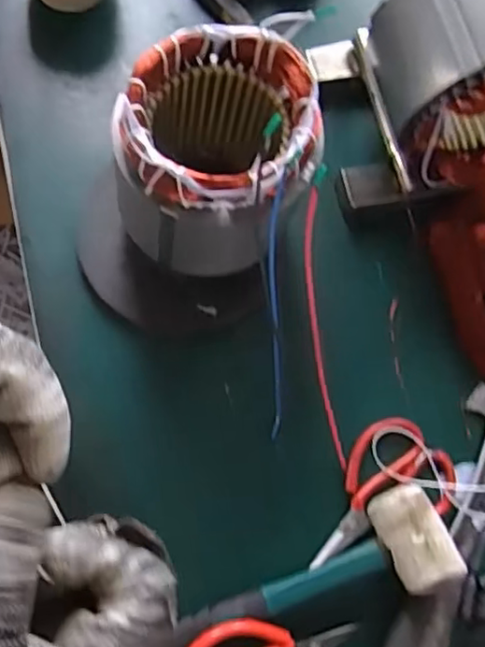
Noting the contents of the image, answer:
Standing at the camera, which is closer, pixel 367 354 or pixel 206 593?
pixel 206 593

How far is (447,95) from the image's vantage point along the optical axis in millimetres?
506

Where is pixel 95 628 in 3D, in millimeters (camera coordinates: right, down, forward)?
(-48, 99, 195)

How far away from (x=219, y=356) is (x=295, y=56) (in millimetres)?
257

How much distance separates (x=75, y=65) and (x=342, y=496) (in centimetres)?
50.8

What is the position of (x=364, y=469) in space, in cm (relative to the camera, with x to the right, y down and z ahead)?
(9.8, 12.3, 54.4)

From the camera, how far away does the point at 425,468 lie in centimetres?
55.5

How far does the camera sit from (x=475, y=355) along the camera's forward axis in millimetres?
594

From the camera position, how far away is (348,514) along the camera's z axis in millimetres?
529

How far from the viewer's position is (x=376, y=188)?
61.2 cm

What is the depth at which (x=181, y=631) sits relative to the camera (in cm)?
46.7

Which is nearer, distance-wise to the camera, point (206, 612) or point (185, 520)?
point (206, 612)

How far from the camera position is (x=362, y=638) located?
0.506 m

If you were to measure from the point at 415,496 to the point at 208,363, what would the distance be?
199 millimetres

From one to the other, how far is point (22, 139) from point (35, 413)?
0.507 metres

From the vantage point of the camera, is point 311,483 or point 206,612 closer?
point 206,612

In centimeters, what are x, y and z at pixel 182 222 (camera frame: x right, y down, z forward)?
(-4.6, -7.3, 44.6)

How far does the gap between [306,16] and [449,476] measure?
1.264 feet

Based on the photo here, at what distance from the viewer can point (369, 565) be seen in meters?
0.498

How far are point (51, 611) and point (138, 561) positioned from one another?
37mm

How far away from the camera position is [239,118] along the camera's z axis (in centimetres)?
51.4
